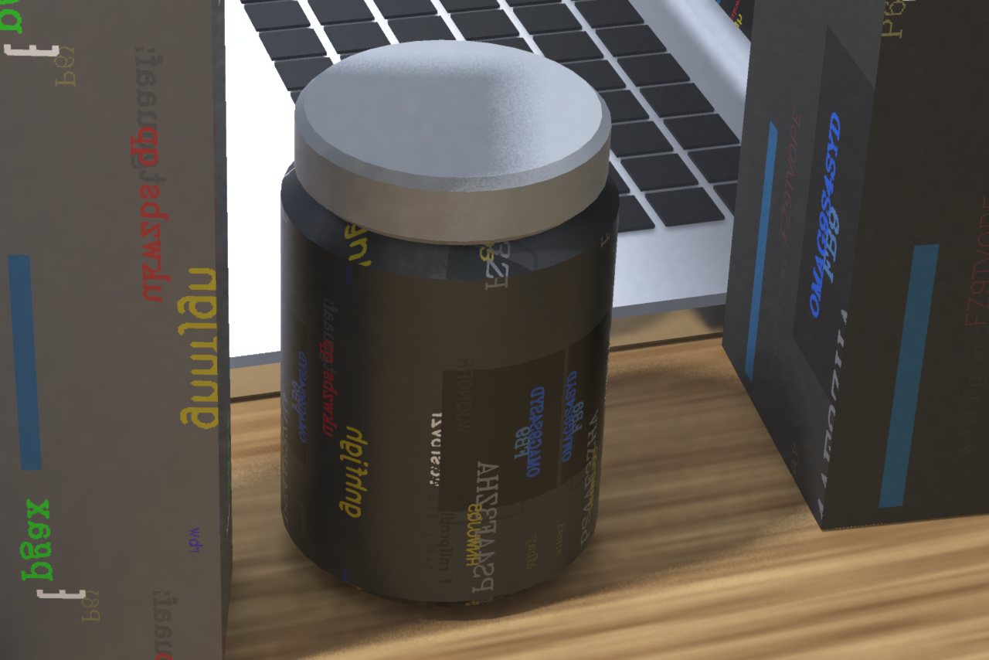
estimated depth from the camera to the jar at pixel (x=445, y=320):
549 millimeters
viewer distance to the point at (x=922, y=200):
581 millimeters
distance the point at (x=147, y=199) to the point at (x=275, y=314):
160 millimeters
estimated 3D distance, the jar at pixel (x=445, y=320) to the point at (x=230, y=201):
178 millimeters
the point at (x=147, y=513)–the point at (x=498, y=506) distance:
74 millimeters
